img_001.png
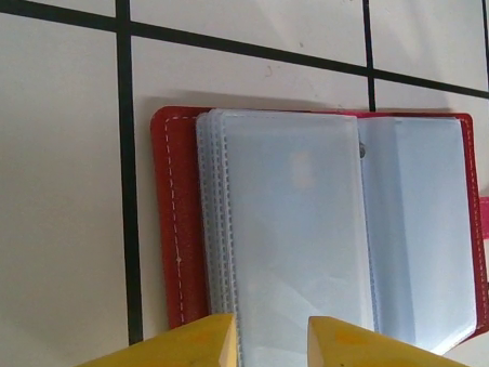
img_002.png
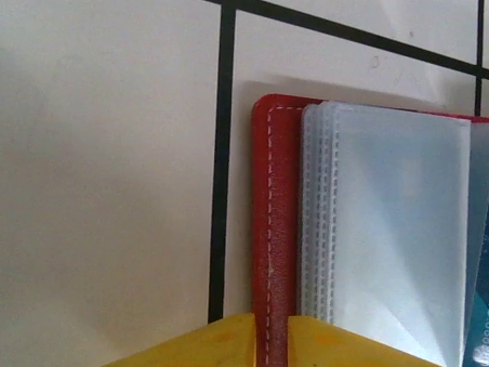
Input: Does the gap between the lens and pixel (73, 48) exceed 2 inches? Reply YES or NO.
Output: YES
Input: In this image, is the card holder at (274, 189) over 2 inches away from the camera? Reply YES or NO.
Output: YES
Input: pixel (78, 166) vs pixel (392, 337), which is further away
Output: pixel (392, 337)
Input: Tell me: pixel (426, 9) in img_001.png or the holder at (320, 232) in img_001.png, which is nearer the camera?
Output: holder at (320, 232) in img_001.png
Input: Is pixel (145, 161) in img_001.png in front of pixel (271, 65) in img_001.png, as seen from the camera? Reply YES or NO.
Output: YES
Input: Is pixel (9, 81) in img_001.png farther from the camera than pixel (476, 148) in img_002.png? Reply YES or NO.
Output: NO
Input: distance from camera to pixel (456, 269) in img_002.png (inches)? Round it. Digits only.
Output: 5
